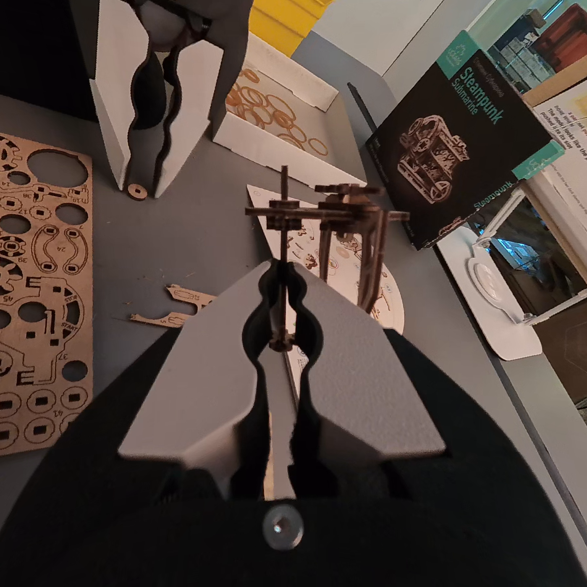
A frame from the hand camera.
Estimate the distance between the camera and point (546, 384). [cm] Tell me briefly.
Point (546, 384) sits 46.5 centimeters from the camera.
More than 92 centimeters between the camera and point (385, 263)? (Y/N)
N
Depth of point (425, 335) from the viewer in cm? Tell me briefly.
Point (425, 335) sits 35.5 centimeters from the camera.
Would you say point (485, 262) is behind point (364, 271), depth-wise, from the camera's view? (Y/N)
Y
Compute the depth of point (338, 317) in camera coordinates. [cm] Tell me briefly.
The camera depth at point (338, 317) is 10.0 centimeters.
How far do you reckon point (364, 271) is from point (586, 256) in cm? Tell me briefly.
The 3D distance between point (364, 271) and point (586, 256) comes to 34.4 centimeters.
